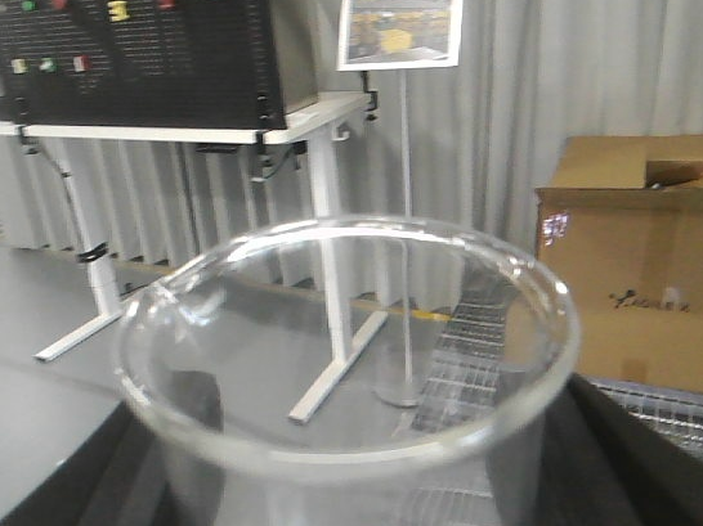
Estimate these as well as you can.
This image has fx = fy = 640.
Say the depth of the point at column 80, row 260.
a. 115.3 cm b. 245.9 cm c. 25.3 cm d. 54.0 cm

b. 245.9 cm

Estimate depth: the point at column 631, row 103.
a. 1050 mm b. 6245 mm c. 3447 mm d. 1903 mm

d. 1903 mm

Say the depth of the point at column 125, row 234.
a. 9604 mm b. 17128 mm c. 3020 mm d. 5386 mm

c. 3020 mm

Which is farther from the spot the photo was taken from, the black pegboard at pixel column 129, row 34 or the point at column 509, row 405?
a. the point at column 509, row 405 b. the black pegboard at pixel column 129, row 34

b. the black pegboard at pixel column 129, row 34

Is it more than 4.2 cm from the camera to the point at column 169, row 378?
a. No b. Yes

b. Yes

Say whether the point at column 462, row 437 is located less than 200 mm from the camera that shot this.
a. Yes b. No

a. Yes

